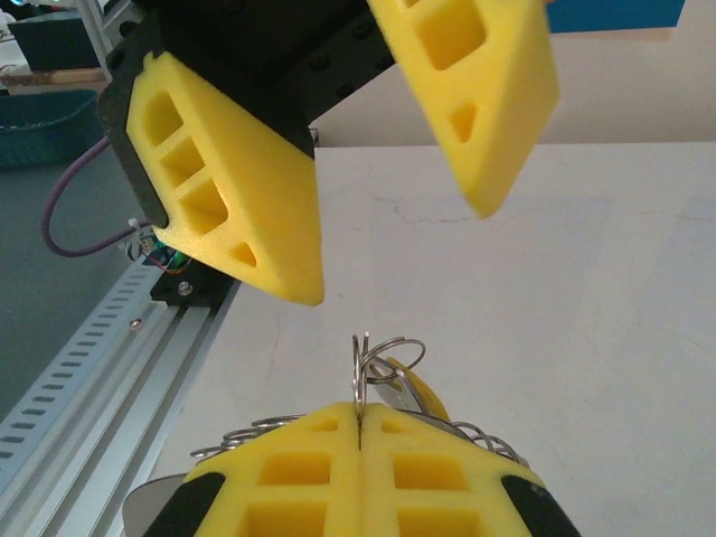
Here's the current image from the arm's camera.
Estimate how far from the lens the point at (x=44, y=260) is. Use a full sentence.
Answer: Seen from the camera, the point at (x=44, y=260) lies at a depth of 47.2 centimetres.
Given the point at (x=672, y=181) and the point at (x=264, y=30), return the one farther from the camera. Use a full sentence.
Answer: Seen from the camera, of the point at (x=672, y=181) and the point at (x=264, y=30) the further one is the point at (x=672, y=181).
Which lies at the greater depth: the point at (x=300, y=110) or the point at (x=93, y=214)? Use a full sentence.
Answer: Between the point at (x=300, y=110) and the point at (x=93, y=214), the more distant from the lens is the point at (x=93, y=214).
I want the one farther from the camera, the point at (x=483, y=199) or the point at (x=371, y=135). Use a full sentence.
Answer: Given the point at (x=483, y=199) and the point at (x=371, y=135), the farther one from the lens is the point at (x=371, y=135).
